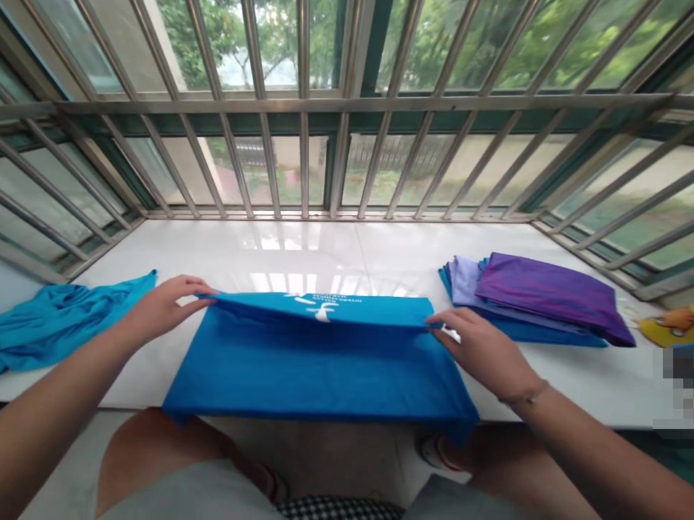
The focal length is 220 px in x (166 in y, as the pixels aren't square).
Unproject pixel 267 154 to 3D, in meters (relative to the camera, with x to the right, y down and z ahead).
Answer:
(-0.221, -0.386, 0.576)

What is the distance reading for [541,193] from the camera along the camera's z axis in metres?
0.890

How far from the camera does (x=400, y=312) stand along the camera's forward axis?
19.39 inches

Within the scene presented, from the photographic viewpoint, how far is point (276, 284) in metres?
1.230

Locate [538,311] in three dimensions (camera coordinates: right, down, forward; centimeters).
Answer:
(35.1, 12.7, 50.8)

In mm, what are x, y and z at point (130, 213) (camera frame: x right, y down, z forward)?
(-812, -233, 697)

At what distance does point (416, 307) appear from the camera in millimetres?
527

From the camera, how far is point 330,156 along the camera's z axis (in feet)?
2.229

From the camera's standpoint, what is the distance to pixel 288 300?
447 millimetres

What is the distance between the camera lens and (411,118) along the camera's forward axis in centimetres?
59.2

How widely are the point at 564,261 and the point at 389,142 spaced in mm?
723

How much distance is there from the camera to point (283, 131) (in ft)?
1.880

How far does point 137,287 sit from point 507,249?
1.222 metres

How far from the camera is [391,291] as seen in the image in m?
1.142

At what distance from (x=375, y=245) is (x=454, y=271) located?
0.379 meters

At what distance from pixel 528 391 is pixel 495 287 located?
245 mm
